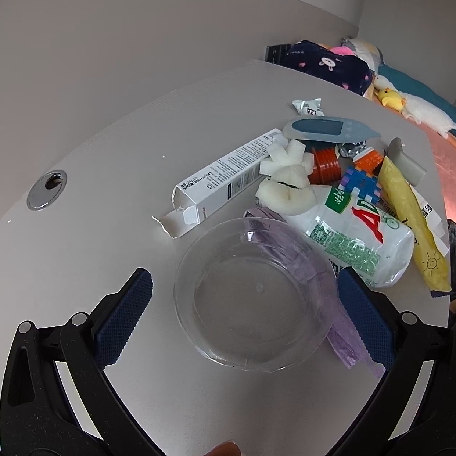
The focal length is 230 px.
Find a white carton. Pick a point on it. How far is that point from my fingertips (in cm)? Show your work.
Where the fingertips would meet: pixel (245, 271), depth ≈ 13.1 cm
White carton: pixel (201, 194), depth ≈ 17.6 cm
Ahead = object depth - fingertip depth = 17.6 - 13.1 = 4.5 cm
Right of the fingertips ≈ -3.5 cm
Down from the fingertips ≈ -4.9 cm
Straight-line distance = √(ahead² + right² + down²) = √(4.5² + (-3.5)² + (-4.9)²) = 7.5 cm
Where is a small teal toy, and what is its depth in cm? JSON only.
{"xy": [360, 183], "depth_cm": 18.9}
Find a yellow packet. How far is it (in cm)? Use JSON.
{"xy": [427, 257], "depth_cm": 14.3}
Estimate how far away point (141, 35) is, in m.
0.226
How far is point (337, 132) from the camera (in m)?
0.212
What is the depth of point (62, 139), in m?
0.211
